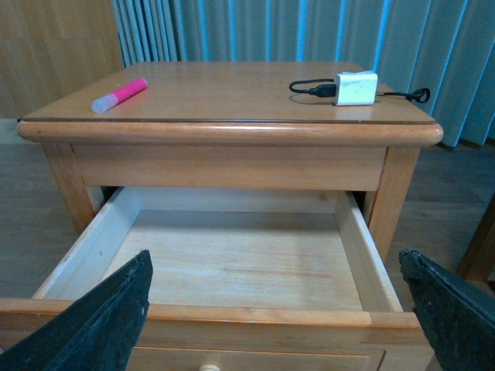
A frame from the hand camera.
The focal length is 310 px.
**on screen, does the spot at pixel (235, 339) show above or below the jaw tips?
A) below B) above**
A) below

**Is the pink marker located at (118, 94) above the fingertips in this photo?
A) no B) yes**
B) yes

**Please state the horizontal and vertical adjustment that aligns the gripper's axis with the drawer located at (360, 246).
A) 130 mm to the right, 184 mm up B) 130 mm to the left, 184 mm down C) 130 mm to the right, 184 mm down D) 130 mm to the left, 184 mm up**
C) 130 mm to the right, 184 mm down

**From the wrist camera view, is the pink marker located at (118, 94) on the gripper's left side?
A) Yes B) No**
A) Yes

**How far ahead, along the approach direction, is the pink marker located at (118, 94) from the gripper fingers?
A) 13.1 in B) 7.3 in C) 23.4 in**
A) 13.1 in

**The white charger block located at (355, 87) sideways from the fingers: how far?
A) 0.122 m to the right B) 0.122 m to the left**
A) 0.122 m to the right

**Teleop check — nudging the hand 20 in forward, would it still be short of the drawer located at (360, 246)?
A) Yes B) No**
B) No

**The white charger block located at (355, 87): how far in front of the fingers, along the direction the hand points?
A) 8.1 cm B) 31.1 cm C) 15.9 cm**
B) 31.1 cm

